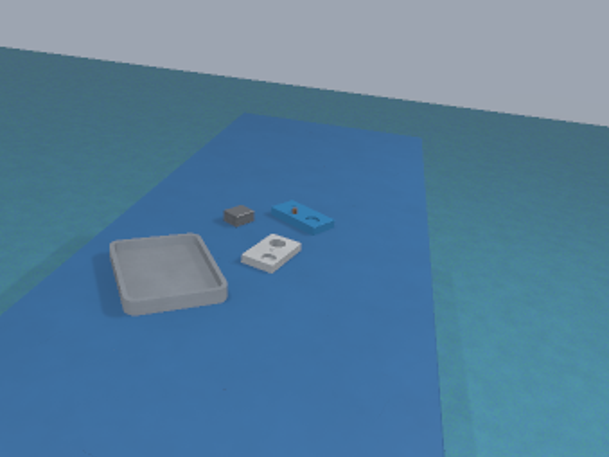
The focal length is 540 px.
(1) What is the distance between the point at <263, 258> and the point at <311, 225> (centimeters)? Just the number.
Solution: 13.3
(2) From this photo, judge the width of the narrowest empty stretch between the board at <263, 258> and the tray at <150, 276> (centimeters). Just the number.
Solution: 4.7
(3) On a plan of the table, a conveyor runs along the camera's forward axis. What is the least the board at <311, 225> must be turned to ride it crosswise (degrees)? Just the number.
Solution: 43
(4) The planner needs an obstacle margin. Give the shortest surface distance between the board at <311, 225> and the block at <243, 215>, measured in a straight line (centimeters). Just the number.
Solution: 4.5
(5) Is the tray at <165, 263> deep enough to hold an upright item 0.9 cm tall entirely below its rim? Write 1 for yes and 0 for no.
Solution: 1
